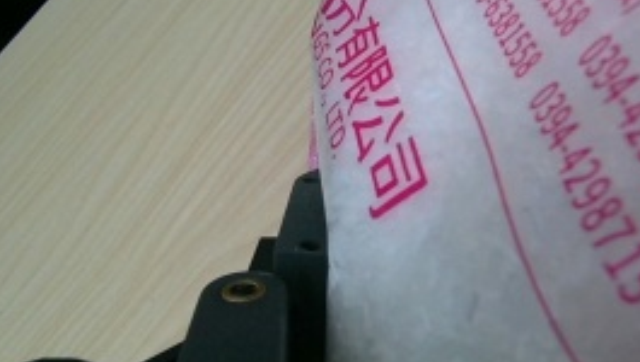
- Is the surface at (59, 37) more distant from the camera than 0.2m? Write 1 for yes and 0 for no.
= 1
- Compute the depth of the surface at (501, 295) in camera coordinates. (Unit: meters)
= 0.060
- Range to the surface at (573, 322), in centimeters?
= 5.3
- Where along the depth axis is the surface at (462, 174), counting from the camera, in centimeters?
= 6.8
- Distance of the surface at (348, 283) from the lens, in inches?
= 3.1
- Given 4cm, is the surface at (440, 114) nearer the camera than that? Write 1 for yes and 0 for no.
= 0
